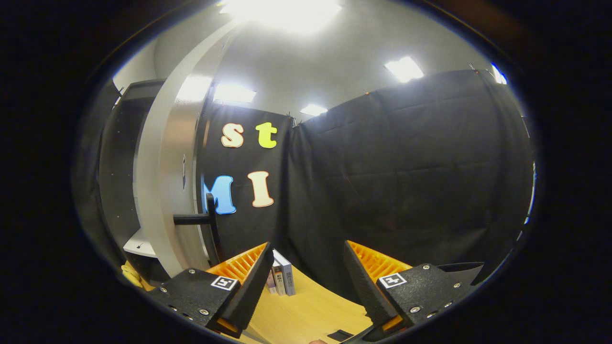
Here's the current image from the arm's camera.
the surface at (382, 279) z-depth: 65mm.
